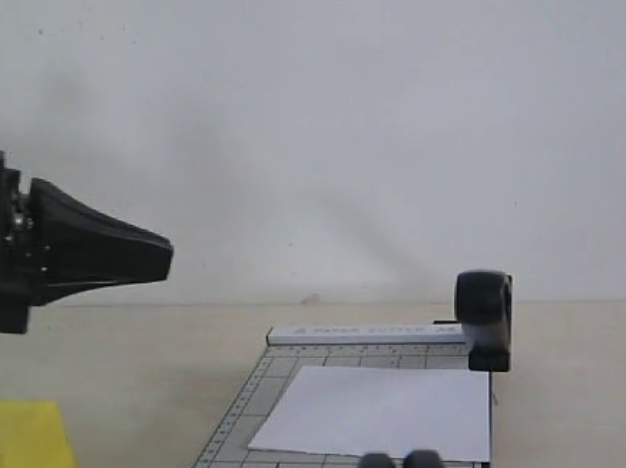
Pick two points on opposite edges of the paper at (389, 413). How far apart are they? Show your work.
Actual span ~ 14.5 cm
Edge pixels: (272, 411), (489, 416)
Span in pixels = sqrt((489 - 272)**2 + (416 - 411)**2) = 217 px
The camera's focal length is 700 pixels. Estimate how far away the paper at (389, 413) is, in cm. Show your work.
Depth = focal length * actual span / span in pixels = 700 * 14.5 / 217 = 46.8 cm
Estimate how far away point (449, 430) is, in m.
0.440
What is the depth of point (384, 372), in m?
0.510
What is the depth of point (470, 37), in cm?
59.3
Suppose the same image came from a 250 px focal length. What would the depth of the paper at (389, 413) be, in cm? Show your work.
Depth = focal length * actual span / span in pixels = 250 * 14.5 / 217 = 16.7 cm
